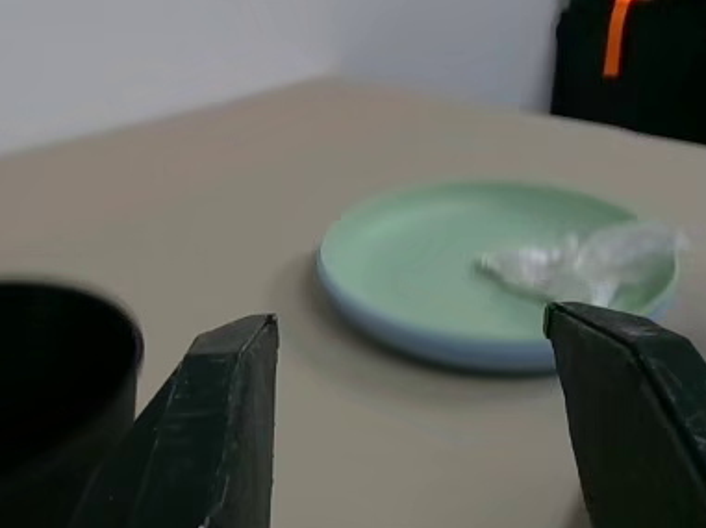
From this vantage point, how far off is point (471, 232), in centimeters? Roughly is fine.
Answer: 47
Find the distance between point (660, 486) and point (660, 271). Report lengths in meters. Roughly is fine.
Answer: 0.34
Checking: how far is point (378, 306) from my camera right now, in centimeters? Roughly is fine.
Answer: 38
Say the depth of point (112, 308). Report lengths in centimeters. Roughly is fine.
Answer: 17
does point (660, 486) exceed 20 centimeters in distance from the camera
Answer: Nope
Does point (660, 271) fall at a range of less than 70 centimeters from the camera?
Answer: Yep
